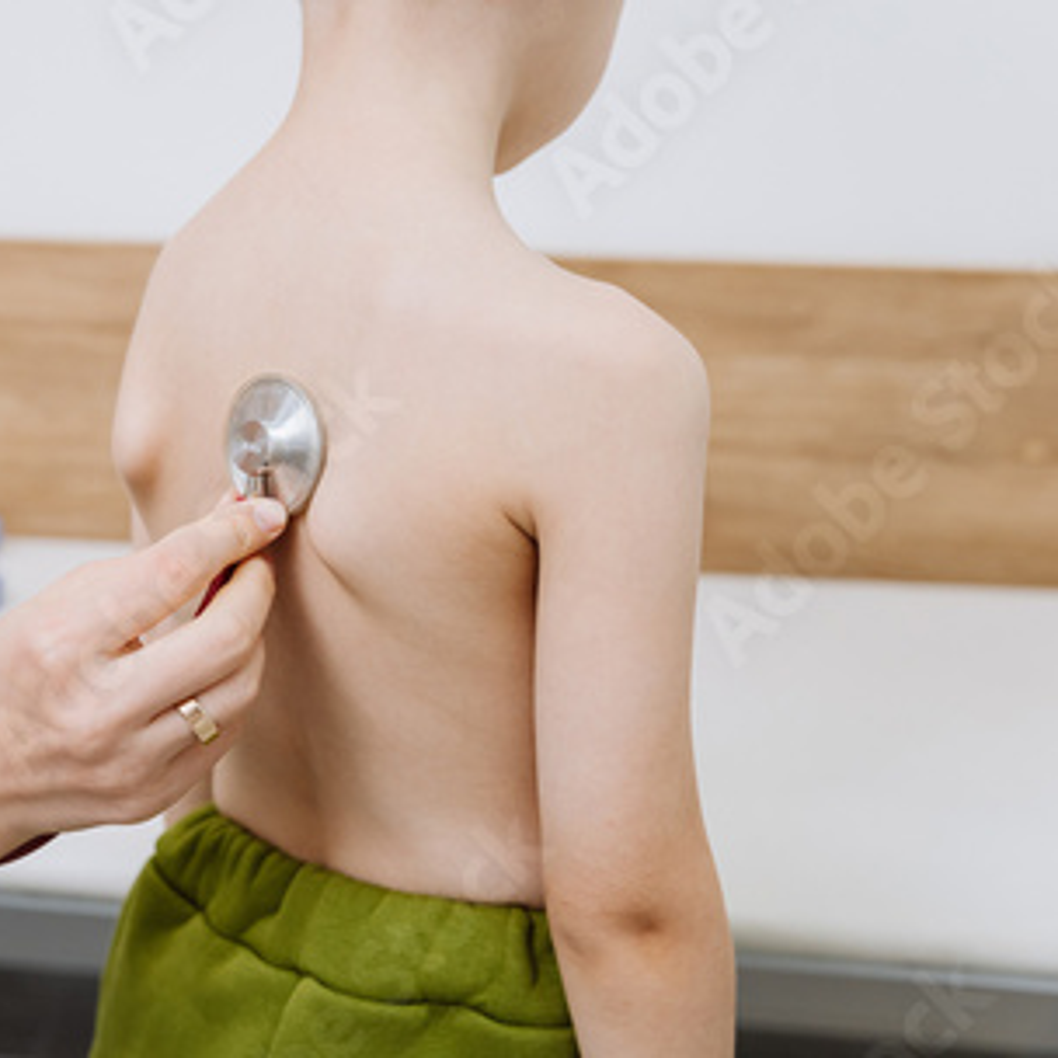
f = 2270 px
| length estimate for the stethoscope chest piece | 46 millimetres |
| distance camera to the stethoscope chest piece | 752 millimetres |
